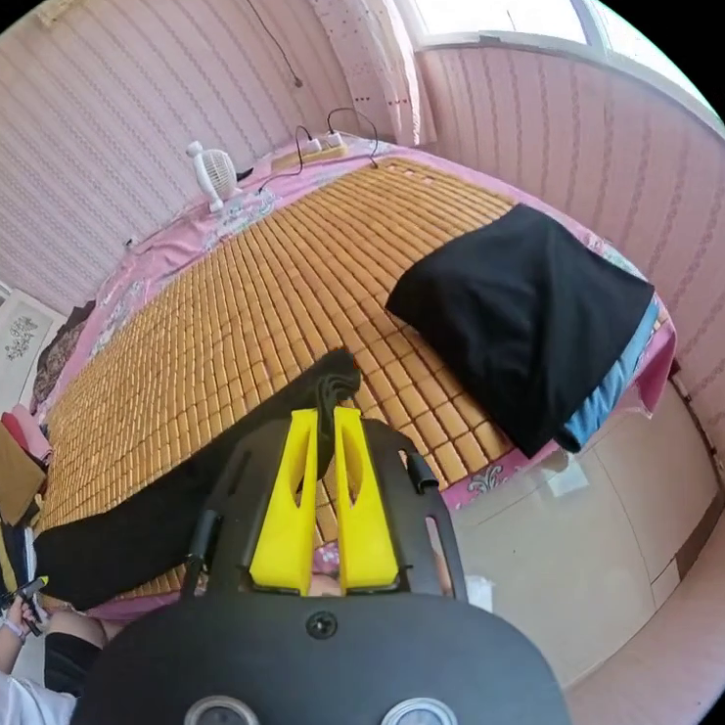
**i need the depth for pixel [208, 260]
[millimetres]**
722 mm

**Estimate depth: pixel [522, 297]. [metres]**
0.302 m

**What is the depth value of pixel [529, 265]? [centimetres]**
31.7 cm

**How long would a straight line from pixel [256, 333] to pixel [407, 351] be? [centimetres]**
27.0 cm

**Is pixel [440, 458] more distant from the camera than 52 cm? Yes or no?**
no

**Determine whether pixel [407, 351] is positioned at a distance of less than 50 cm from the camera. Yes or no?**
yes

